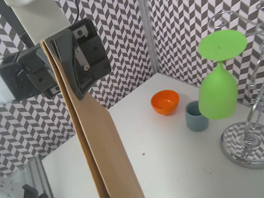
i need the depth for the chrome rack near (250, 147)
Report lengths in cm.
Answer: It's roughly 48.0 centimeters from the lens.
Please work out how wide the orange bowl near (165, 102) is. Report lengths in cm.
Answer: Best guess: 10.8 centimeters.
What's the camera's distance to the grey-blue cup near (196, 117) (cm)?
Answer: 55.2 centimeters.
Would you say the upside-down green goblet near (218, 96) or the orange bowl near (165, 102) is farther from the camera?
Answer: The farther one is the orange bowl.
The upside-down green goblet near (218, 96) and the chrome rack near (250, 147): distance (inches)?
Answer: Roughly 8.9 inches.
